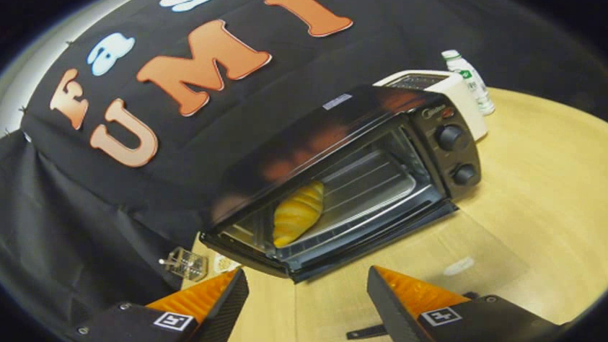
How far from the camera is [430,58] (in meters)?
0.698

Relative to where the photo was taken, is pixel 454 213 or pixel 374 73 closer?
pixel 454 213

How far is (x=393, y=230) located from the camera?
283 mm

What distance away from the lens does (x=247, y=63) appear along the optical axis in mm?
667

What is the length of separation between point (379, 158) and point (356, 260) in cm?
19.1

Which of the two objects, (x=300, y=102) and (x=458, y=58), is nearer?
(x=458, y=58)

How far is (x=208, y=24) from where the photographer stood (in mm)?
567

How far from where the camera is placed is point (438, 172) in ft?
0.763

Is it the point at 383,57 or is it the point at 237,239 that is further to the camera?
the point at 383,57

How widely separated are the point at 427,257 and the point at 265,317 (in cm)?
29.0

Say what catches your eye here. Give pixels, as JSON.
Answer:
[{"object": "table", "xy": [544, 195]}]

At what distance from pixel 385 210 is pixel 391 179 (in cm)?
5.7

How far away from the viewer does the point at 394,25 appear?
2.030ft

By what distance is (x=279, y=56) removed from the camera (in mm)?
667

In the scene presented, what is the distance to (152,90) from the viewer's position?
0.659 metres

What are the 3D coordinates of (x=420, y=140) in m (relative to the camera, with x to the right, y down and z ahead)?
(0.117, -0.038, 0.217)

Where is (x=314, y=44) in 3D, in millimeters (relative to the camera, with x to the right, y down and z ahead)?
(33, -468, 653)

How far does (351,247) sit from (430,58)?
0.842 m
